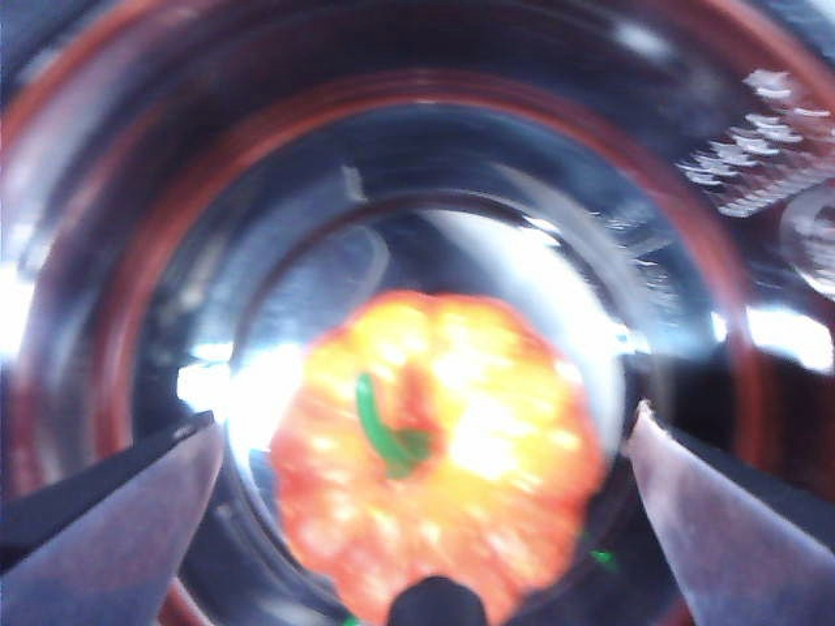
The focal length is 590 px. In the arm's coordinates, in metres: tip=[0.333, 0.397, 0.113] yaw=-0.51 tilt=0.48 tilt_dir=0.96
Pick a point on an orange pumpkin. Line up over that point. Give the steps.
Orange pumpkin: at (444, 471)
Spot straight below the gripper: (427, 424)
Error right in the image: about 0.003 m
Error up in the image: about -0.009 m
Image right, in the arm's axes = (cos(yaw), sin(yaw)) = (cos(-0.51), sin(-0.51)) = (0.873, -0.488)
Image up, in the arm's axes = (-sin(yaw), cos(yaw)) = (0.488, 0.873)
Move = error right * image right + error up * image up = 0.003 * (0.873, -0.488) + (-0.009) * (0.488, 0.873) = (-0.002, -0.009) m
New position = tip + move = (0.333, 0.397) + (-0.002, -0.009) = (0.331, 0.388) m
Distance to move = sqrt((-0.002)^2 + (-0.009)^2) = 0.009 m
Already lined up (within 0.02 m)? 0.009 < 0.02, so yes
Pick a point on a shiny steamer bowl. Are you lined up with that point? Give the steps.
Shiny steamer bowl: at (679, 157)
Spot straight below the gripper: (427, 424)
Error right in the image: about 0.066 m
Error up in the image: about 0.069 m
Image right, in the arm's axes = (cos(yaw), sin(yaw)) = (cos(-0.51), sin(-0.51)) = (0.873, -0.488)
Image up, in the arm's axes = (-sin(yaw), cos(yaw)) = (0.488, 0.873)
Move = error right * image right + error up * image up = 0.066 * (0.873, -0.488) + 0.069 * (0.488, 0.873) = (0.091, 0.028) m
New position = tip + move = (0.333, 0.397) + (0.091, 0.028) = (0.424, 0.425) m
Distance to move = sqrt(0.091^2 + 0.028^2) = 0.095 m
Lined up (within 0.02 m)? 0.095 >= 0.02, so no
